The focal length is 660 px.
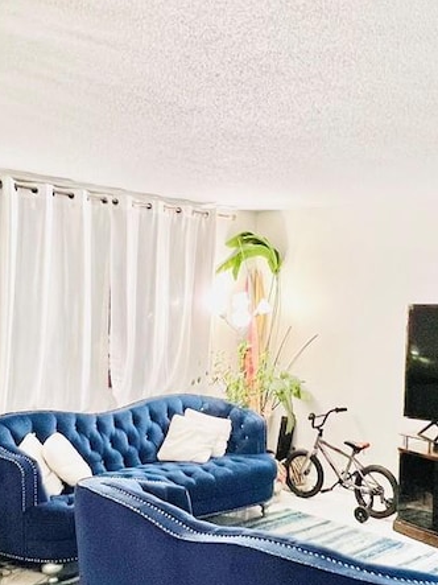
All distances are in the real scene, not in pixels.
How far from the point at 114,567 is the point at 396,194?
140 inches

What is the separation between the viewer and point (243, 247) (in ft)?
19.8

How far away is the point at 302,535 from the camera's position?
14.5 feet

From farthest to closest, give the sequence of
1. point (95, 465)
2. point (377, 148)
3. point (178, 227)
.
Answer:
point (178, 227)
point (95, 465)
point (377, 148)

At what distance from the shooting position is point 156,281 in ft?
17.8

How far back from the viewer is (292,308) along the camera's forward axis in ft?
19.7

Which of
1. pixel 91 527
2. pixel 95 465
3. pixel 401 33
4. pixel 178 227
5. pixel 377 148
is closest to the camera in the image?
pixel 401 33

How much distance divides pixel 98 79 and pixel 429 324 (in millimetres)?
3038

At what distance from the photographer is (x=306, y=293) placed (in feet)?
19.3

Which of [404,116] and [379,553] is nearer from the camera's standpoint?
[404,116]

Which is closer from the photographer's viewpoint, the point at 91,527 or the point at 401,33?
the point at 401,33

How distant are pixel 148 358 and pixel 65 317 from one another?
0.85 metres

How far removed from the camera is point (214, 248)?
5.93 m

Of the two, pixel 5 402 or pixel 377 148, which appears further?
pixel 5 402

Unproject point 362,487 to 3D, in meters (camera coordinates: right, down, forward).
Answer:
(1.09, 1.49, 4.91)

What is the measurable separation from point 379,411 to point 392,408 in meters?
0.12

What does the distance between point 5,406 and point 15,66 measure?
263cm

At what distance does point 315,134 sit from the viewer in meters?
3.34

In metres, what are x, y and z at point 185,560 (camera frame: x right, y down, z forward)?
(-0.11, 0.92, 2.18)

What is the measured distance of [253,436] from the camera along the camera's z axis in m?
5.08

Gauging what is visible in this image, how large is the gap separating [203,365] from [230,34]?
398 cm

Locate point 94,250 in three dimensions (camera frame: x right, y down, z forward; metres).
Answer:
(-0.95, -0.31, 5.04)

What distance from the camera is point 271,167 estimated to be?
4117mm
